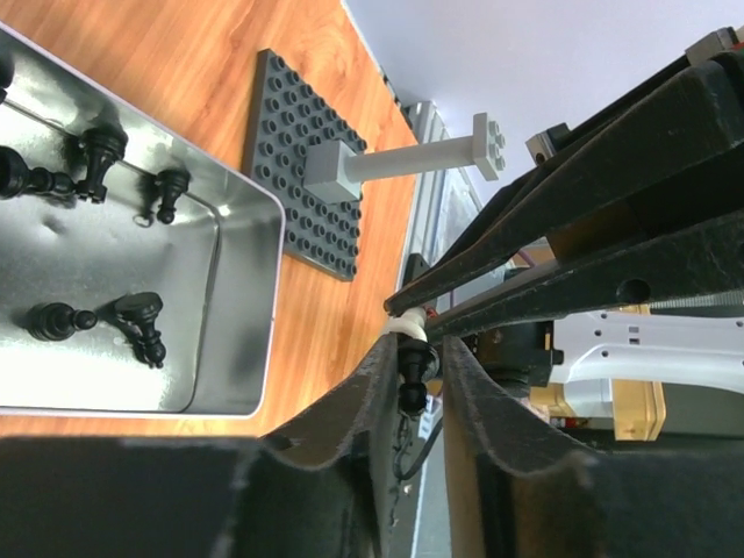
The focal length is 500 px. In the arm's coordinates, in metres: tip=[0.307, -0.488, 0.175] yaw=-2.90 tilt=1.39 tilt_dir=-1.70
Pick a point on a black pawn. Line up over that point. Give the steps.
Black pawn: pixel (57, 320)
Where the gripper would land: (89, 362)
Offset right in the picture ~ -0.020 m
Offset up in the picture ~ 0.014 m
Picture right, in the arm's axes = (cos(yaw), sin(yaw)) = (cos(-2.90), sin(-2.90)) = (-0.971, -0.239)
Picture up, in the arm's axes = (-sin(yaw), cos(yaw)) = (0.239, -0.971)
Move = offset right * picture right + offset up * picture up = -0.020 * (-0.971, -0.239) + 0.014 * (0.239, -0.971) = (0.023, -0.009) m
Goal = tip + move = (0.307, -0.488) + (0.023, -0.009) = (0.330, -0.497) m
Distance to move = sqrt(0.023**2 + (-0.009)**2) = 0.025 m
Lined up before the move (within 0.02 m)? 0.025 >= 0.02, so no
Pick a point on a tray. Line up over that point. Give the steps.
Tray: pixel (19, 252)
Where the gripper would land: (89, 362)
Offset right in the picture ~ -0.037 m
Offset up in the picture ~ 0.039 m
Picture right, in the arm's axes = (cos(yaw), sin(yaw)) = (cos(-2.90), sin(-2.90)) = (-0.971, -0.239)
Picture up, in the arm's axes = (-sin(yaw), cos(yaw)) = (0.239, -0.971)
Move = offset right * picture right + offset up * picture up = -0.037 * (-0.971, -0.239) + 0.039 * (0.239, -0.971) = (0.045, -0.029) m
Goal = tip + move = (0.307, -0.488) + (0.045, -0.029) = (0.352, -0.517) m
Distance to move = sqrt(0.045**2 + (-0.029)**2) = 0.054 m
Lined up before the move (within 0.02 m)? 0.054 >= 0.02, so no
